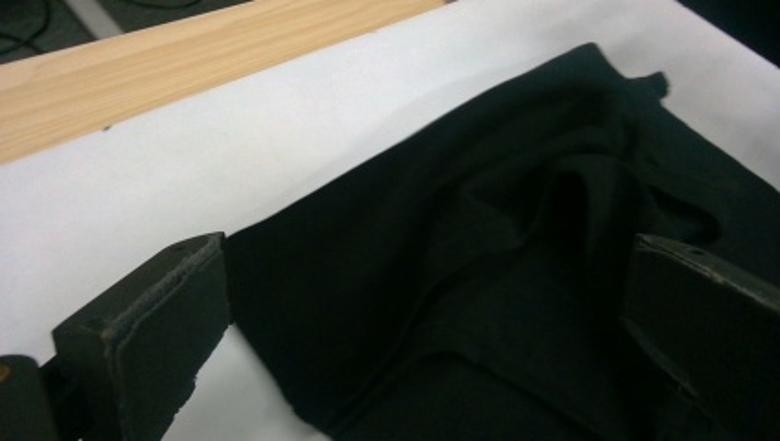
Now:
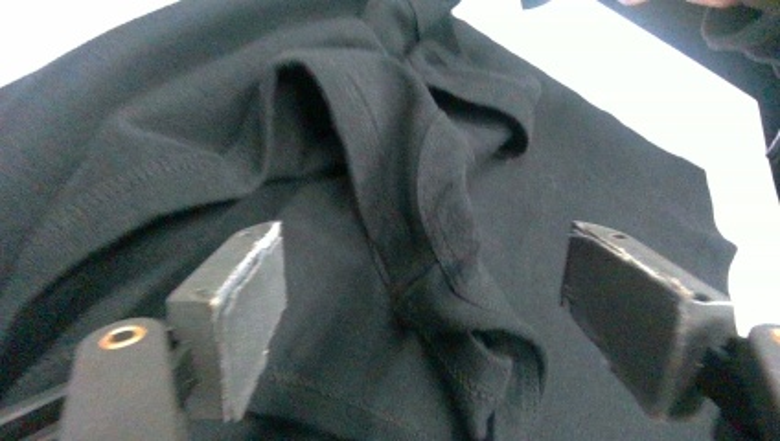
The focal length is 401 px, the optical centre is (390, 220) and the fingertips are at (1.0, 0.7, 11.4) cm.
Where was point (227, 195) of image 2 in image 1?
[510, 245]
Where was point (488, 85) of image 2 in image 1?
[692, 186]
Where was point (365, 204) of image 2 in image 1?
[588, 265]
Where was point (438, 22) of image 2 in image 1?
[653, 125]
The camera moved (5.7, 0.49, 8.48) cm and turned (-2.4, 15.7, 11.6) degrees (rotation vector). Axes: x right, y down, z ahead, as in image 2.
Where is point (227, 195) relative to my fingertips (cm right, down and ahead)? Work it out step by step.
Match in image 1: (510, 245)
Lens distortion: small
With the camera's turn undone = (510, 245) rotated by (2.4, -15.7, -11.6) degrees = (398, 215)
Shift in x = 398 − 227 = 171 px
Pixels from centre = 398 − 390 = 8 px
Depth = (focal length × move right − pixels from centre × move ahead) / shift = (401 × 5.7 − 8 × 8.48) / 171 = (2285.7 − 67.84) / 171 = 2217.86 / 171 = 13.0 cm
Right of the camera = (x − centre x) × depth / focal length = (227 − 390) × 13.0 / 401 = -5.3 cm
Down from the camera = (y − centre y) × depth / focal length = (195 − 220) × 13.0 / 401 = -0.8 cm
Offset = (right, down, depth) − fingertips = (-5.3, -0.8, 13.0) − (1.0, 0.7, 11.4) = (-6.3, -1.5, 1.6) cm
Would closing now pinch that exact spot? no
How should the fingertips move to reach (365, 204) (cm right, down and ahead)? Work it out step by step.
Match in image 1: (588, 265)
Lens distortion: small
With the camera's turn undone = (588, 265) rotated by (2.4, -15.7, -11.6) degrees = (468, 218)
Shift in x = 468 − 365 = 103 px
Pixels from centre = 468 − 390 = 78 px
Depth = (focal length × move right − pixels from centre × move ahead) / shift = (401 × 5.7 − 78 × 8.48) / 103 = (2285.7 − 661.44) / 103 = 1624.26 / 103 = 15.8 cm
Right of the camera = (x − centre x) × depth / focal length = (365 − 390) × 15.8 / 401 = -1.0 cm
Down from the camera = (y − centre y) × depth / focal length = (204 − 220) × 15.8 / 401 = -0.6 cm
Offset = (right, down, depth) − fingertips = (-1.0, -0.6, 15.8) − (1.0, 0.7, 11.4) = (-2.0, -1.3, 4.4) cm
Would closing now pinch that exact spot? no
